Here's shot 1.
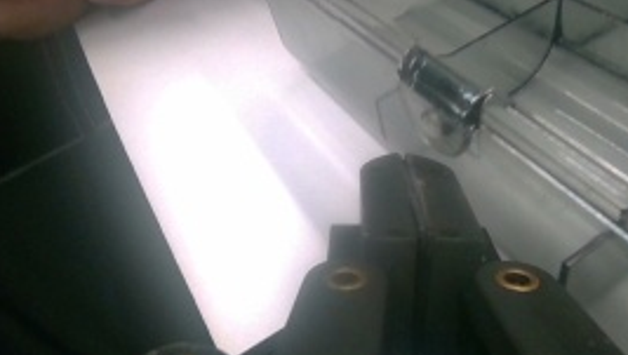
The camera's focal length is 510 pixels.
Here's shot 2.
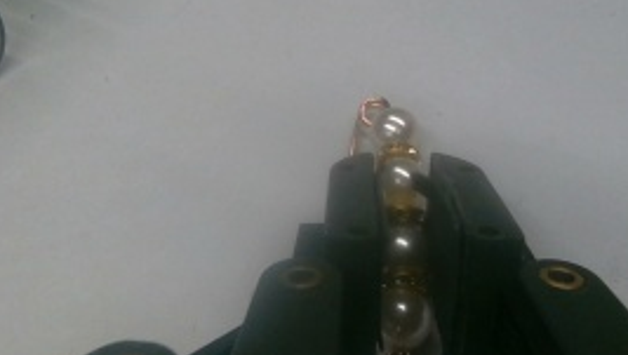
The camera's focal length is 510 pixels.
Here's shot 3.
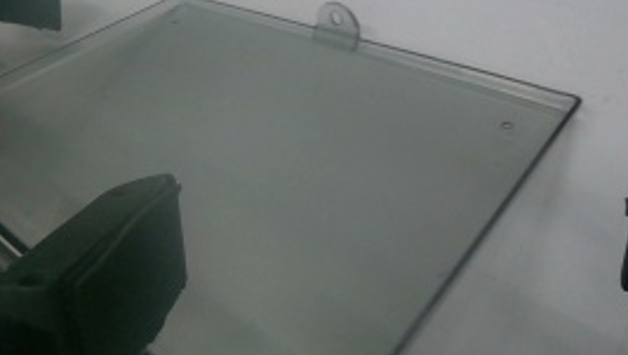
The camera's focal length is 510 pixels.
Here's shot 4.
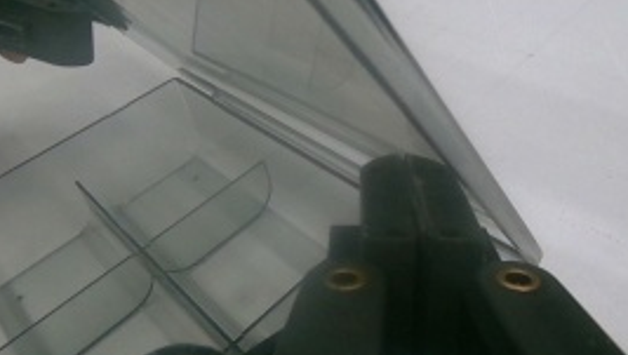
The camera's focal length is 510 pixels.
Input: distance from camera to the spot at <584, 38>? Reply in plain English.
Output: Roughly 28.1cm from the viewpoint.
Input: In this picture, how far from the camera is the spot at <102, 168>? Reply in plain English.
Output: 23.9cm, roughly.
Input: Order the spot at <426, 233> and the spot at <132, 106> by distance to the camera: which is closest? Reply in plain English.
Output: Going with the spot at <426, 233>.
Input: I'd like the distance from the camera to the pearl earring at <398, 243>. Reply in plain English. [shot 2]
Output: Somewhere near 8.9cm.
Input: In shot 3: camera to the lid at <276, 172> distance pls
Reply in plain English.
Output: Around 16.7cm.
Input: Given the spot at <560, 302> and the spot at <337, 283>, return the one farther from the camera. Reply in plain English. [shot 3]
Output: The spot at <337, 283>, I'd say.
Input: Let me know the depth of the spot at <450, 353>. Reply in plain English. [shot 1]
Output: The depth is 7.6cm.
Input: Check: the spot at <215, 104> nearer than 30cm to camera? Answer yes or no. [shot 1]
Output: Yes
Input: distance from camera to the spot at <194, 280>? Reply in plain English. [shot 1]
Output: 13.8cm from the camera.
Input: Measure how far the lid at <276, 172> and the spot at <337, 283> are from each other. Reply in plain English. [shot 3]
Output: 4.5cm or so.
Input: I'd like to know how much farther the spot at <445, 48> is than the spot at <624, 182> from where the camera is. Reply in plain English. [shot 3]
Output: That's about 4.7cm.
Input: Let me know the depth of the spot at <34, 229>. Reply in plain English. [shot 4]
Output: I'd estimate 23.7cm.
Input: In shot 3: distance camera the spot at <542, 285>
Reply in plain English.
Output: Looks like 12.0cm.
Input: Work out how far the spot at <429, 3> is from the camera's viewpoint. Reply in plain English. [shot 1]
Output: Estimated at 18.9cm.
